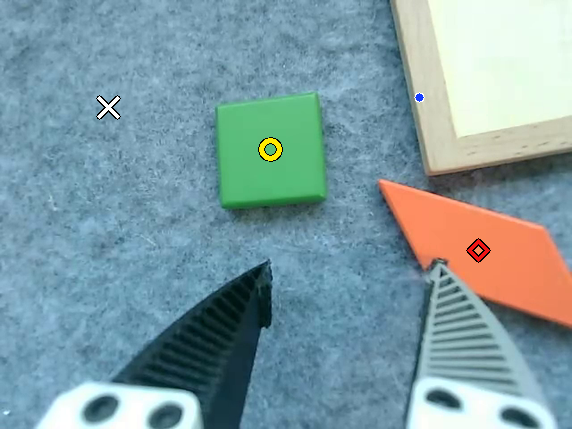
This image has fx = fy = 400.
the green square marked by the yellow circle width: 35 mm
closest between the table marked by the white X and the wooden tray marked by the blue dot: The wooden tray
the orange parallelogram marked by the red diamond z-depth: 118 mm
